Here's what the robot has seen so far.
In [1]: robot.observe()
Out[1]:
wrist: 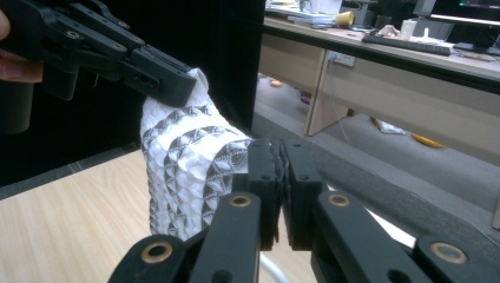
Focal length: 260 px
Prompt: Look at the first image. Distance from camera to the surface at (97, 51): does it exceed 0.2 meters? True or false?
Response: False.

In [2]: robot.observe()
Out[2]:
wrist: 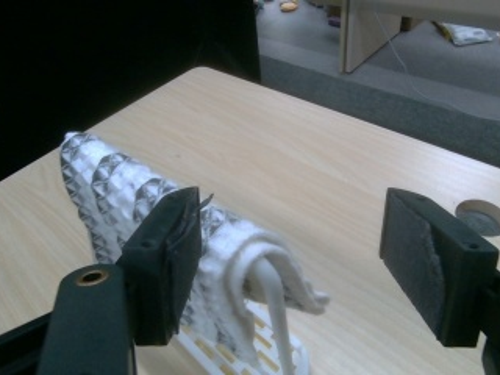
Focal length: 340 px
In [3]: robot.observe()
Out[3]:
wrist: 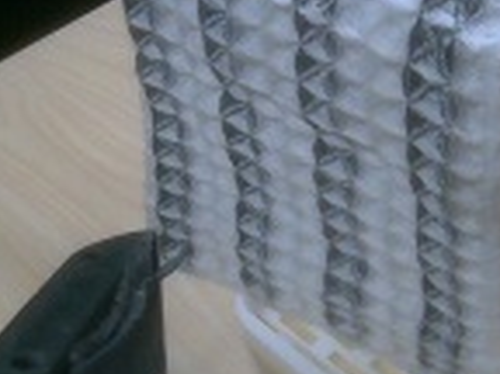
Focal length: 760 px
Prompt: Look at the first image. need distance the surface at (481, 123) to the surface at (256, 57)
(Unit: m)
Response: 1.167 meters.

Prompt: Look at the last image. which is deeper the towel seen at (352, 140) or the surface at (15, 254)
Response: The surface at (15, 254).

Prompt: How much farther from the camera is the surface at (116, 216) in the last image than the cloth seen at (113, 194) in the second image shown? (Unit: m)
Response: 0.255 meters.

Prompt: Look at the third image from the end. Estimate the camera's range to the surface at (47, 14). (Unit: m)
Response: 0.133 meters.

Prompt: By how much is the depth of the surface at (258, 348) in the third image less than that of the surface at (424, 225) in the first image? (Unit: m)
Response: 0.964 meters.

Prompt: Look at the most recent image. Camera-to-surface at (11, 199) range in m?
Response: 0.457 meters.

